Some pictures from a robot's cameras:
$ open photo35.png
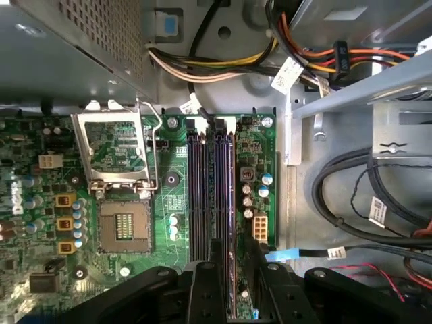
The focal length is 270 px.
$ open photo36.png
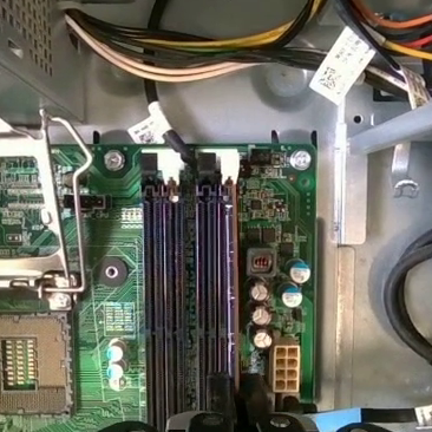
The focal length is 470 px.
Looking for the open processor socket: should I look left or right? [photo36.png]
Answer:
left
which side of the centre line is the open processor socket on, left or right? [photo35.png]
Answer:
left
